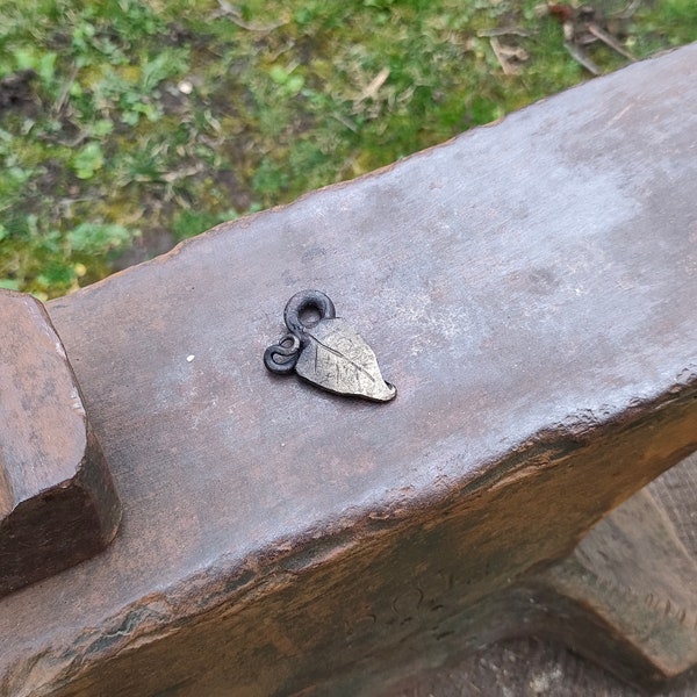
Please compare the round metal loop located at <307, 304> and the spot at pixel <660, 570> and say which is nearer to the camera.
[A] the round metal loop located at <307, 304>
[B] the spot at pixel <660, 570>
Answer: A
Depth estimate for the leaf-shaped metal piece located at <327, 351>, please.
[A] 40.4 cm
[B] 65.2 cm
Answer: A
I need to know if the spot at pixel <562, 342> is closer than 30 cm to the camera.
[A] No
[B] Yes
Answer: A
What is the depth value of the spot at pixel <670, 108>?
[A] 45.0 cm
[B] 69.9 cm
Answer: A
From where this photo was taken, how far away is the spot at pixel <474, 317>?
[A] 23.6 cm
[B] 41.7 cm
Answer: B
